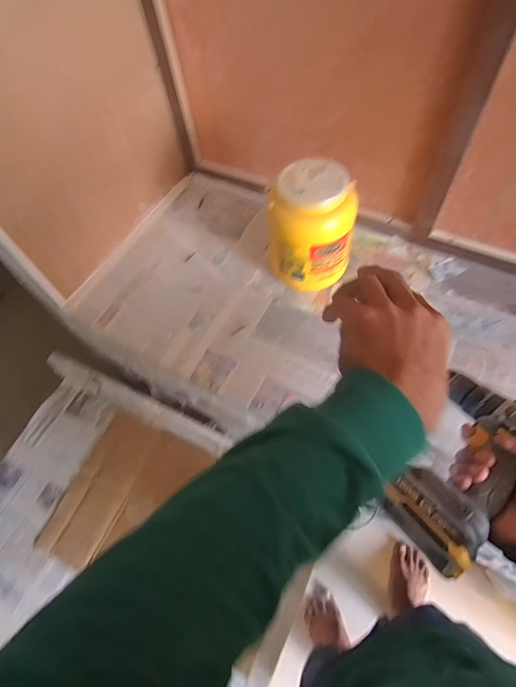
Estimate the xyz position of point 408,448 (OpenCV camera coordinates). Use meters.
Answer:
(0.091, 0.063, 0.225)

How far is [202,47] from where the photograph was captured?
0.72m

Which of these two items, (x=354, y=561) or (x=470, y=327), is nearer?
(x=470, y=327)

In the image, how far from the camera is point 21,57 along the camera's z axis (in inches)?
22.08

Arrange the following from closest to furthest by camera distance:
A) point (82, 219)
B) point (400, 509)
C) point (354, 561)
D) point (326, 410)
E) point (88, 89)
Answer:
point (326, 410) < point (400, 509) < point (88, 89) < point (82, 219) < point (354, 561)

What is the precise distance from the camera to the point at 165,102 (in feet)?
2.71

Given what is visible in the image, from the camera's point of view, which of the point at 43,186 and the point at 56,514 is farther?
the point at 56,514

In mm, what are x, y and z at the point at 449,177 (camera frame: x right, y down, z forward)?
(345, -300, 672)

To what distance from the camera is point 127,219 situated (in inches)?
33.58

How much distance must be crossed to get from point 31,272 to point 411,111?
743 mm

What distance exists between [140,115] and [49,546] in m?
0.95

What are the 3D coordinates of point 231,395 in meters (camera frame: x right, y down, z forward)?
(-0.048, 0.097, 0.692)

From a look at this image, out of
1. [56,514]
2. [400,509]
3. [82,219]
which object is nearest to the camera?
[400,509]

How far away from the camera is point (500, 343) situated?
669 millimetres

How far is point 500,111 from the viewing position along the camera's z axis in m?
0.58

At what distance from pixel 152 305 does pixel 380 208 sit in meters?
0.53

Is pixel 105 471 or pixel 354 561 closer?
pixel 105 471

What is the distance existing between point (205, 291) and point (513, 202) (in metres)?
0.61

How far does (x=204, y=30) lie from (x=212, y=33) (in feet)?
0.05

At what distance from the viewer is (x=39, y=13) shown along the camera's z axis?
0.55 m

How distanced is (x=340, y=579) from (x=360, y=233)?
3.348 ft

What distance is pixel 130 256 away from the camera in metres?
0.85

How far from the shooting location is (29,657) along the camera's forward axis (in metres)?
0.15
